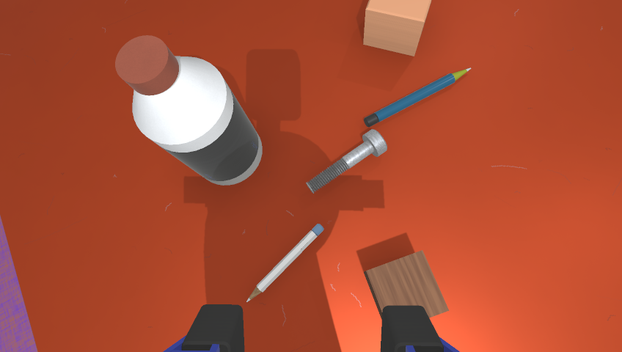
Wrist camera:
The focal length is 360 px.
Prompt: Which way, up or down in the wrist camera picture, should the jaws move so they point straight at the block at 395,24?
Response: up

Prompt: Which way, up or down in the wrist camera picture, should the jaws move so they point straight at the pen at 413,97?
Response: up

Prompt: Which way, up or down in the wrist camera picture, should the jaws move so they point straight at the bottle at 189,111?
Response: up

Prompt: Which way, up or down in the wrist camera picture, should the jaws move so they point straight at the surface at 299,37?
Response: up

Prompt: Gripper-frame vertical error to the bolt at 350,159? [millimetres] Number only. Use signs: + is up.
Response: 9

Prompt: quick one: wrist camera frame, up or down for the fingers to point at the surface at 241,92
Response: up

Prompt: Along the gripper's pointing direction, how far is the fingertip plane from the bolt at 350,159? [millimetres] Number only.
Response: 215

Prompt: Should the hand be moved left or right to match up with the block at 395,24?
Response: right

